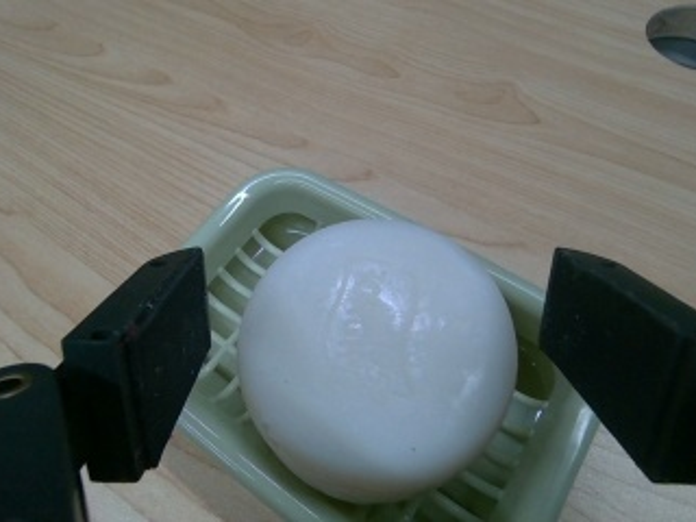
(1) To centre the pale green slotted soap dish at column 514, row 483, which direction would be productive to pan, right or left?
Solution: right
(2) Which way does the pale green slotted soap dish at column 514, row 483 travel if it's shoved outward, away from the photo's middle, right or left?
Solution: right
